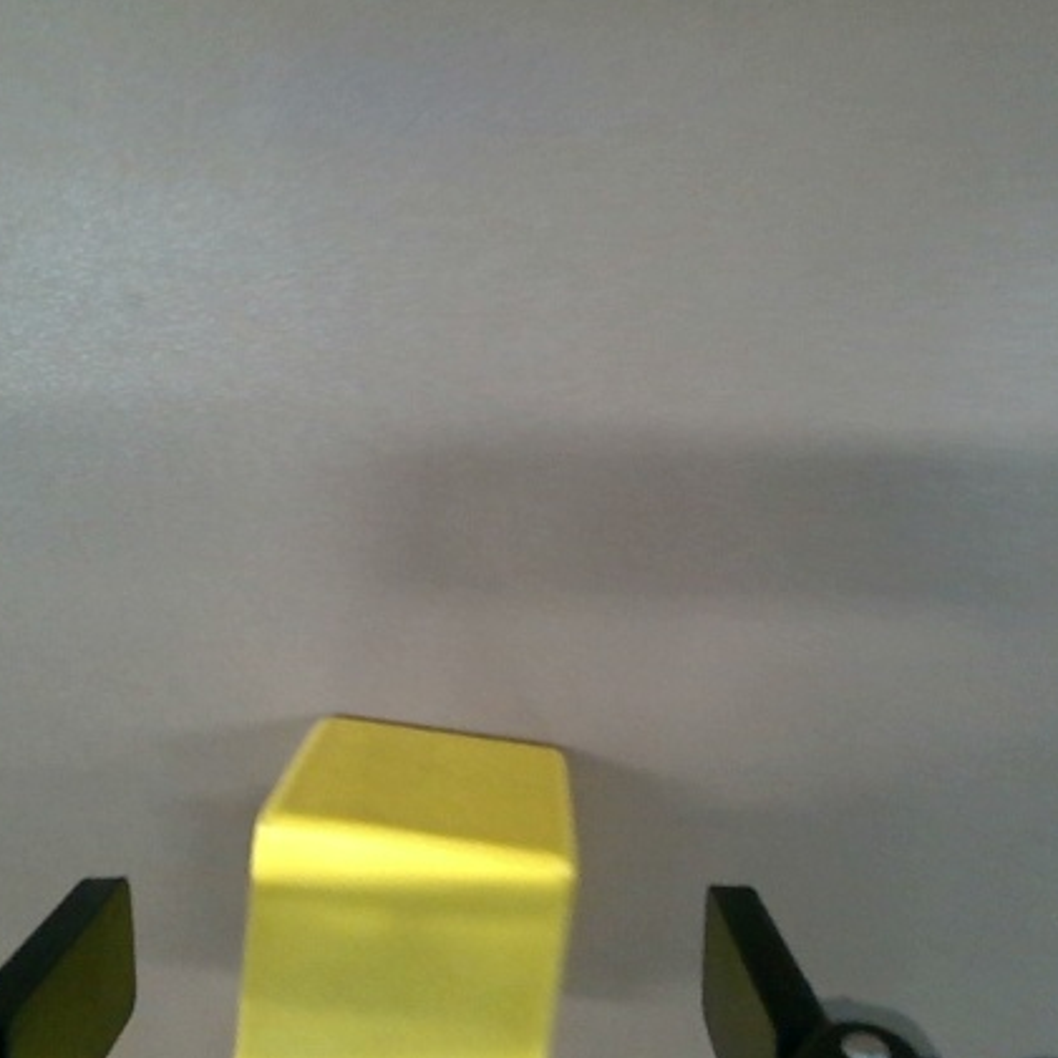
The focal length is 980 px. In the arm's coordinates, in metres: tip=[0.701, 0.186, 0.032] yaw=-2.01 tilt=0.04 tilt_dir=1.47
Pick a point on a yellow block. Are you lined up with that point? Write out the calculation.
Yellow block: at (414, 963)
Going straight down, the gripper lands at: (428, 910)
Offset right in the image ≈ -0.001 m
Offset up in the image ≈ -0.002 m
Image right, in the arm's axes = (cos(yaw), sin(yaw)) = (cos(-2.01), sin(-2.01)) = (-0.425, -0.905)
Image up, in the arm's axes = (-sin(yaw), cos(yaw)) = (0.905, -0.425)
Move = offset right × image right + offset up × image up = -0.001 × (-0.425, -0.905) + (-0.002) × (0.905, -0.425) = (-0.001, 0.002) m
New position = tip + move = (0.701, 0.186) + (-0.001, 0.002) = (0.700, 0.188) m
Distance to move = √((-0.001)² + 0.002²) = 0.002 m
Lined up (within 0.02 m)? 0.002 < 0.02, so yes
